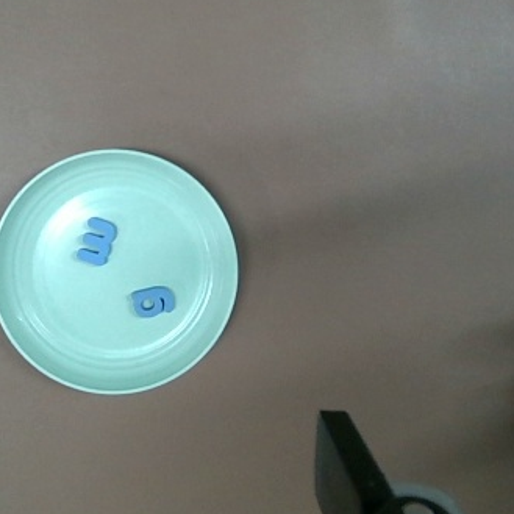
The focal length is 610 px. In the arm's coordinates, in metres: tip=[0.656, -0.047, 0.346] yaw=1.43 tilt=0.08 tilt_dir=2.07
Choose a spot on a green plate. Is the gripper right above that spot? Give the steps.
Green plate: at (113, 224)
Spot straight below the gripper: (140, 269)
Offset right in the picture ≈ -0.022 m
Offset up in the picture ≈ 0.039 m
Picture right, in the arm's axes = (cos(yaw), sin(yaw)) = (cos(1.43), sin(1.43)) = (0.140, 0.990)
Picture up, in the arm's axes = (-sin(yaw), cos(yaw)) = (-0.990, 0.140)
Move = offset right × picture right + offset up × picture up = -0.022 × (0.140, 0.990) + 0.039 × (-0.990, 0.140) = (-0.042, -0.016) m
Goal = tip + move = (0.656, -0.047) + (-0.042, -0.016) = (0.614, -0.063) m
Distance to move = √((-0.042)² + (-0.016)²) = 0.045 m
Lined up (within 0.02 m)? 0.045 ≥ 0.02, so no
